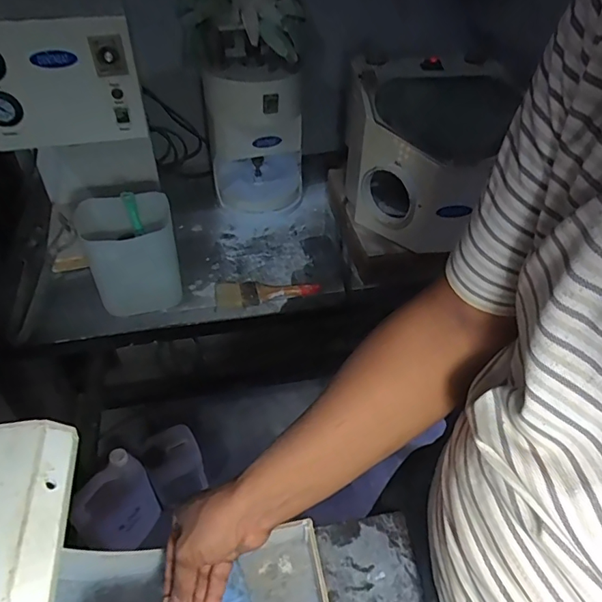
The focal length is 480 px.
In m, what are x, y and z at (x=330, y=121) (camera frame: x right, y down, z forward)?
(0.079, -0.476, 1.277)

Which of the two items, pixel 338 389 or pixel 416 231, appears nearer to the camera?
pixel 338 389

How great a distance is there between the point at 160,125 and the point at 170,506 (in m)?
0.964

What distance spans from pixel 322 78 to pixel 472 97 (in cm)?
43.2

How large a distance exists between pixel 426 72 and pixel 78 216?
2.195ft

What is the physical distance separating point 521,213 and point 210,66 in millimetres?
810

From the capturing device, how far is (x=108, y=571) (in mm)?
551

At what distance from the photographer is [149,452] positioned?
1.219 metres

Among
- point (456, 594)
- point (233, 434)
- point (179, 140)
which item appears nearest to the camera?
point (456, 594)

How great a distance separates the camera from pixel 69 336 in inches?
32.52

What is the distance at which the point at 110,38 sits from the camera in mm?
728

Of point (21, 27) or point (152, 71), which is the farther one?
point (152, 71)

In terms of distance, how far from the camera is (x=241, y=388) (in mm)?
1454

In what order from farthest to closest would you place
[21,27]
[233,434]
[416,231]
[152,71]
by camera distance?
[233,434] → [152,71] → [416,231] → [21,27]

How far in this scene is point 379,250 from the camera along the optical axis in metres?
0.914

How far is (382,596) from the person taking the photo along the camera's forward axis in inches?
22.01

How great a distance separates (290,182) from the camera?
1147 millimetres

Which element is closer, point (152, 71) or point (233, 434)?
point (152, 71)

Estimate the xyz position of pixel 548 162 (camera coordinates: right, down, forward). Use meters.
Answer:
(0.155, -0.087, 0.302)

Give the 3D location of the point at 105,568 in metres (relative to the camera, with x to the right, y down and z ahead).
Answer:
(-0.223, 0.306, 0.551)

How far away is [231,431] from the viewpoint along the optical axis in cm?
148.1

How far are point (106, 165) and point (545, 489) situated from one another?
3.183 feet

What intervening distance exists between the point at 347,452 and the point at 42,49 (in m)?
0.685
